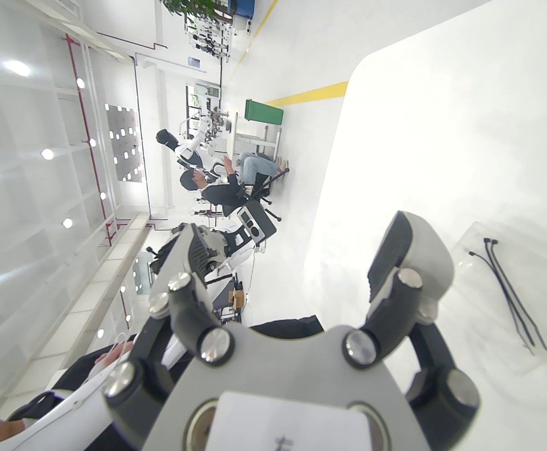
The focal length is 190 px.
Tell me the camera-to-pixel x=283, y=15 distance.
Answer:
approx. 8.6 ft
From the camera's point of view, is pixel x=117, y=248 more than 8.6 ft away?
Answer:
yes
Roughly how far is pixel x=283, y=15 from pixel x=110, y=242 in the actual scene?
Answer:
approx. 22.6 ft
